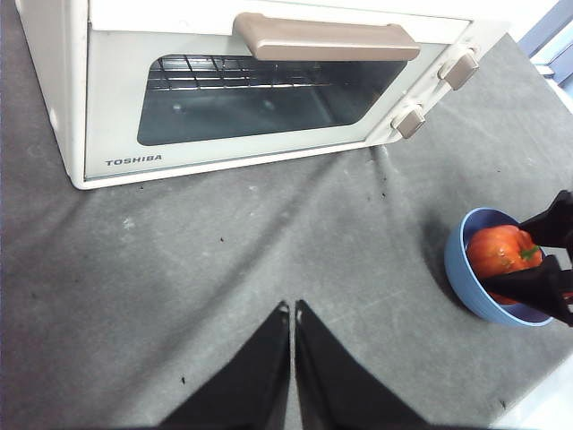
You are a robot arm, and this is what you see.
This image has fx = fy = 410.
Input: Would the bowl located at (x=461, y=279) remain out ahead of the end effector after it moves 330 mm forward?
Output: no
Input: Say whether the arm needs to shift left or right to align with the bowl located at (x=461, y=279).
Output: right
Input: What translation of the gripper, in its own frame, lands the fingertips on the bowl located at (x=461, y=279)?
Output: right by 173 mm / down by 137 mm / forward by 257 mm
